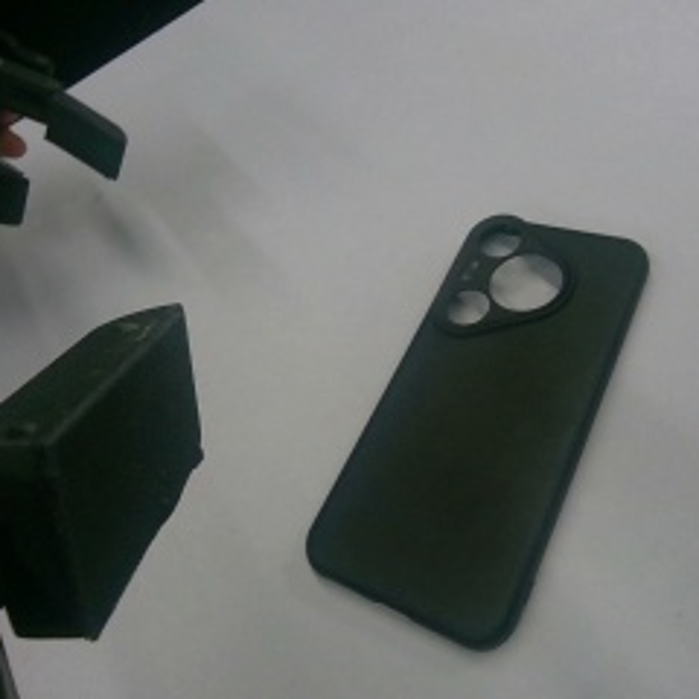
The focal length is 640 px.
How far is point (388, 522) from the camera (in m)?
0.21
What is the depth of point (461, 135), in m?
0.33
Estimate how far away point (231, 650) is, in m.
0.21
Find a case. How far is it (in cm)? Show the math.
Pixel: (525, 362)
Endpoints: (396, 368), (579, 459)
Apparent span = √((579 - 396)² + (459 - 368)²) = 204 px
Physical span ≈ 7.7 cm
Depth = focal length × physical span / apparent span = 640 × 7.7 / 204 = 24.2 cm
